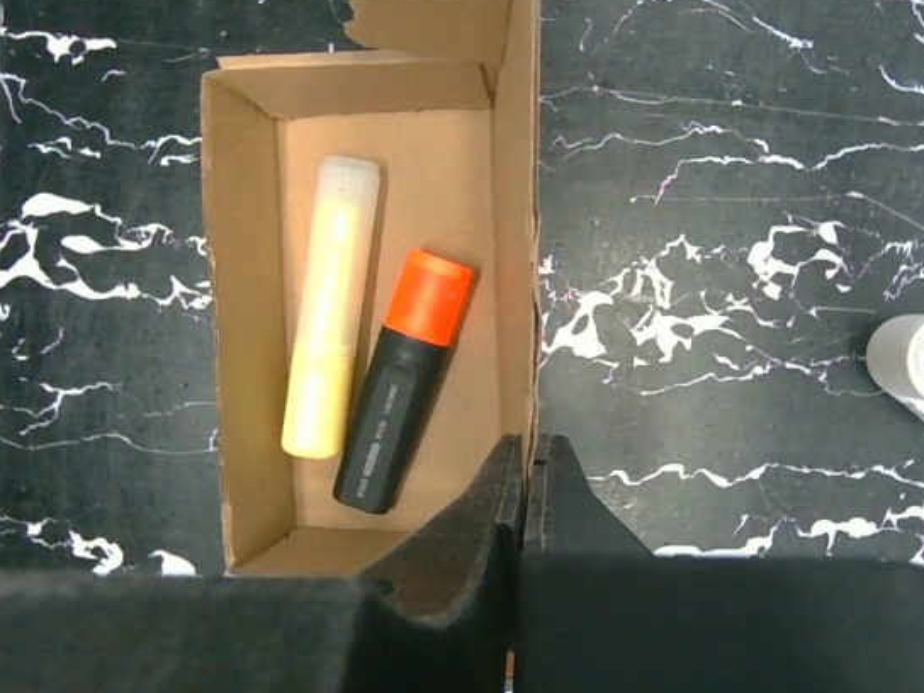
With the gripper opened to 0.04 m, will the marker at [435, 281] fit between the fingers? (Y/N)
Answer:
Y
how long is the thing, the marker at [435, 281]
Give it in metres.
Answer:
0.099 m
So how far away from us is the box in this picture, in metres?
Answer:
0.283 m
